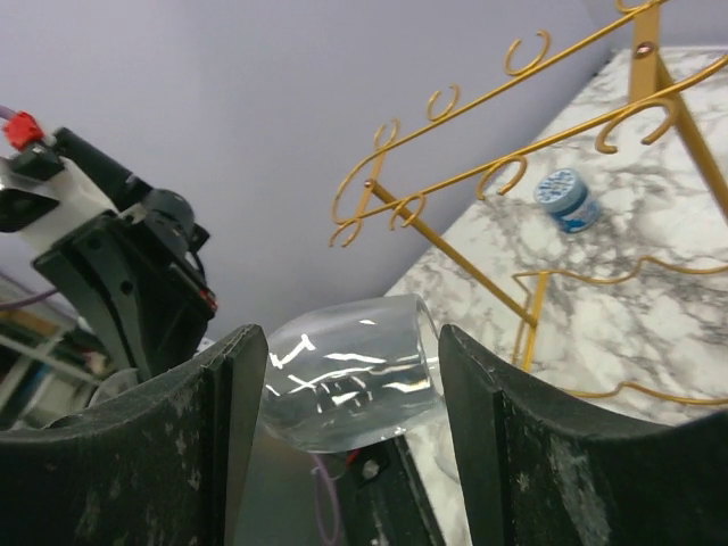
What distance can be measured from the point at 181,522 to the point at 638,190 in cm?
67.8

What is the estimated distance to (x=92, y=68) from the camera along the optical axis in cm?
66.5

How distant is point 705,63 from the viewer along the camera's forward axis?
2.095ft

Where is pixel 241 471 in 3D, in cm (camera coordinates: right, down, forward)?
(-3.4, 5.2, 11.8)

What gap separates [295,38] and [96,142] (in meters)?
0.364

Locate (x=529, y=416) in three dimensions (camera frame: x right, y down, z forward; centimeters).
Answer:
(2.6, 2.2, 7.0)

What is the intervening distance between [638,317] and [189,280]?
1.566 ft

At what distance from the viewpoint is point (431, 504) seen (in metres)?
0.570

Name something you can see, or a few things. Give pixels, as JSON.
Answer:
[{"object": "gold wine glass rack", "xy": [478, 273]}]

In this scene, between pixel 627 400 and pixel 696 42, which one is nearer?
pixel 627 400

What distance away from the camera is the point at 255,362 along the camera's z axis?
0.133m

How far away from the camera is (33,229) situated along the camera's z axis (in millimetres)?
277

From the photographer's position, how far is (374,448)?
700mm

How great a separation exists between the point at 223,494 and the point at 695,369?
19.22 inches

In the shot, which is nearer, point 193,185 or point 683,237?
point 683,237

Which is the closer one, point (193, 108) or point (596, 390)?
point (596, 390)

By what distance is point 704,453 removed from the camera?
0.035m

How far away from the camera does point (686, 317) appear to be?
466mm
